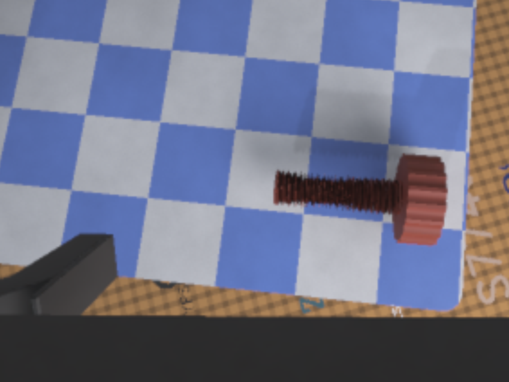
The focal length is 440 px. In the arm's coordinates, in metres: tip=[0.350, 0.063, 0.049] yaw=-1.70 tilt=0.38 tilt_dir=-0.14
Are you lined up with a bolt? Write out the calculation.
Bolt: at (401, 197)
Spot straight below the gripper: (320, 242)
Gap right in the image ≈ 0.042 m
Gap up in the image ≈ 0.024 m
Image right, in the arm's axes = (cos(yaw), sin(yaw)) = (cos(-1.70), sin(-1.70)) = (-0.129, -0.992)
Image up, in the arm's axes = (-sin(yaw), cos(yaw)) = (0.992, -0.129)
Move = gap right × image right + gap up × image up = 0.042 × (-0.129, -0.992) + 0.024 × (0.992, -0.129) = (0.018, -0.045) m
Target = tip + move = (0.350, 0.063) + (0.018, -0.045) = (0.368, 0.018) m
Distance to move = √(0.018² + (-0.045)²) = 0.048 m
Lined up (within 0.02 m)? 0.048 ≥ 0.02, so no
